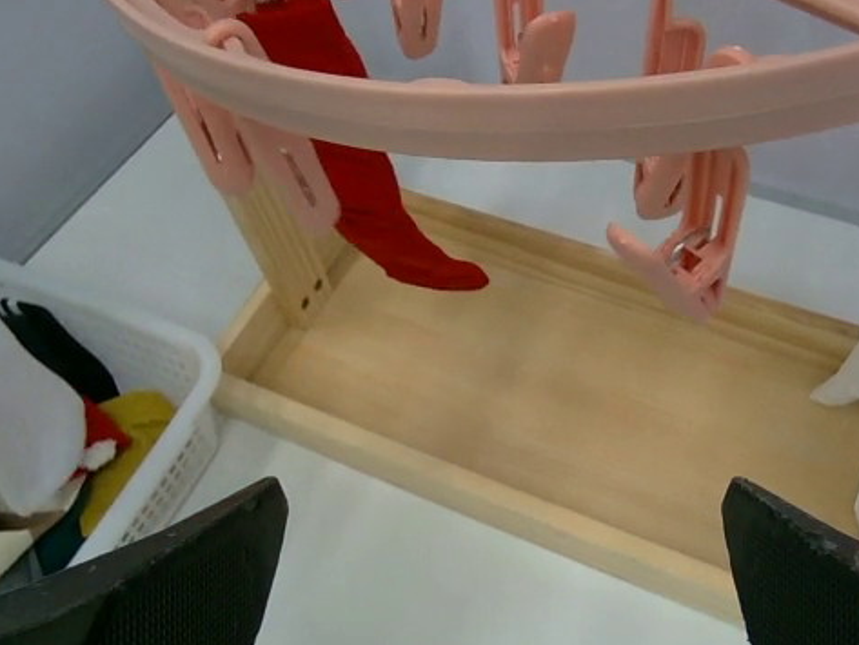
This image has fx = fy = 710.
fingertips to the white garment at <13, 426> along approach axis ... 16 centimetres
the wooden base tray at <545, 406> offset from fingertips along pointing direction ... 28 centimetres
the white garment at <13, 426> horizontal side vs hand ... Left
